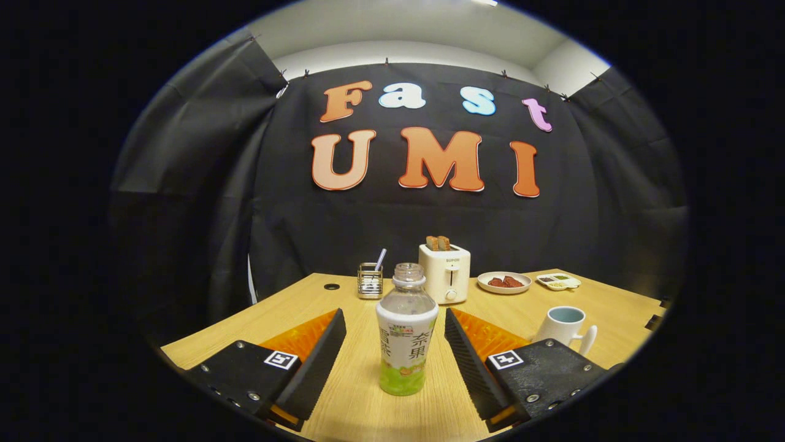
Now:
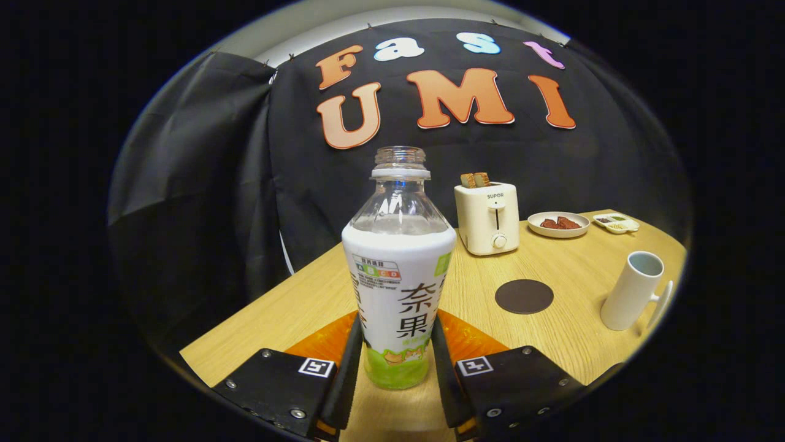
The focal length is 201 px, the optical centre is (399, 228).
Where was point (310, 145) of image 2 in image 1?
[296, 176]
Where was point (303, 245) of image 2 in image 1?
[268, 270]
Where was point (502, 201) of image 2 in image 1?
[457, 265]
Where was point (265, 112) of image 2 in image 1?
[263, 129]
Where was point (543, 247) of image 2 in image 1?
[487, 300]
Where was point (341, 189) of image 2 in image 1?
[316, 226]
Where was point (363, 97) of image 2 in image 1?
[358, 142]
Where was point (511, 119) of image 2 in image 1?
[481, 187]
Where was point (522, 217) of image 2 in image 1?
[473, 275]
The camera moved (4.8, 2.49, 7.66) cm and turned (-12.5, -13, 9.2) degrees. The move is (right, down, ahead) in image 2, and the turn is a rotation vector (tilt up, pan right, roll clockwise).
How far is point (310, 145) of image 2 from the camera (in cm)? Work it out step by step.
In image 1: (296, 176)
Lens distortion: too large to triangulate
Depth: about 65.7 cm
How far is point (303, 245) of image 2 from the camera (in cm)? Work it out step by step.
In image 1: (268, 270)
Lens distortion: too large to triangulate
Depth: about 81.2 cm
